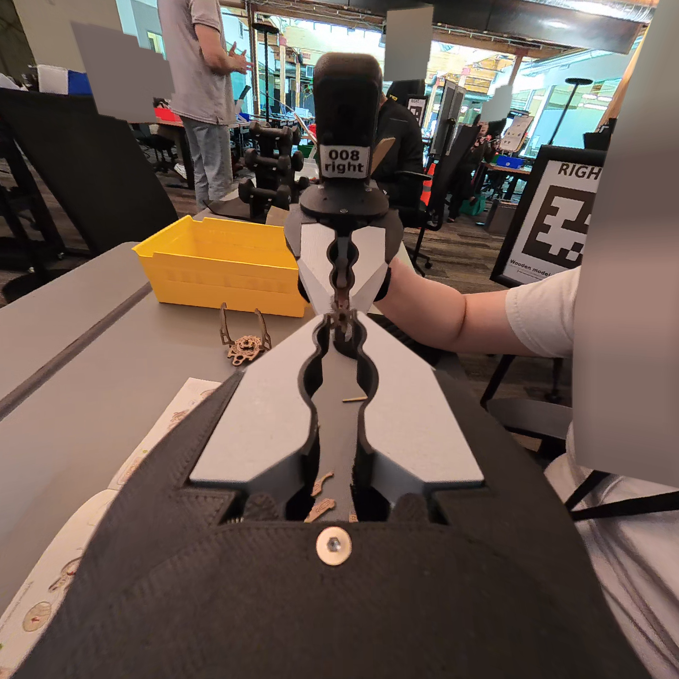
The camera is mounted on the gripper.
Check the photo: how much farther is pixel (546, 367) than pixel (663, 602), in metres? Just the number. 1.53
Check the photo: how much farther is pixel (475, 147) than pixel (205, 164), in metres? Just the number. 1.18
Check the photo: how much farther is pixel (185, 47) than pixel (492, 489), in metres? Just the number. 1.79
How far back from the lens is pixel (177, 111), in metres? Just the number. 2.10
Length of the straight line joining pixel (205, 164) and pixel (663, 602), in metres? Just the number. 2.90
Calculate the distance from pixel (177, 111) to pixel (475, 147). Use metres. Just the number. 3.16
